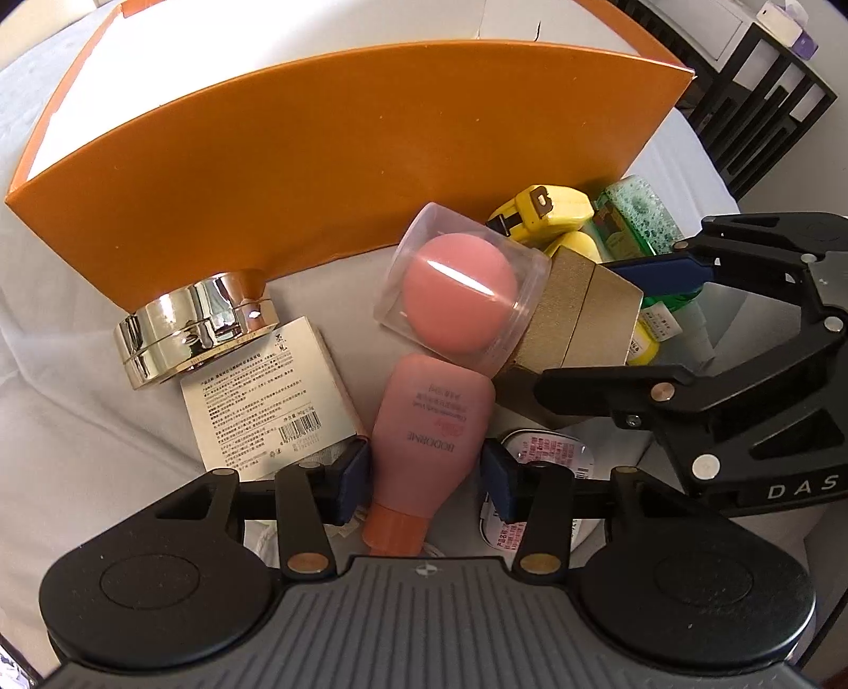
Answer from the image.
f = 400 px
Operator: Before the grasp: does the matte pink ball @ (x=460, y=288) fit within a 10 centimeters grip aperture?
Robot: yes
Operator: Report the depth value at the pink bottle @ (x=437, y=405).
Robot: It's about 13.9 centimeters away.
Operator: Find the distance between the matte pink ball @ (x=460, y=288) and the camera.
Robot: The matte pink ball @ (x=460, y=288) sits about 14.7 centimeters away.
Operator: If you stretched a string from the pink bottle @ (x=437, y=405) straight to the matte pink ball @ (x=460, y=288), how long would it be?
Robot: Just about 4.5 centimeters.
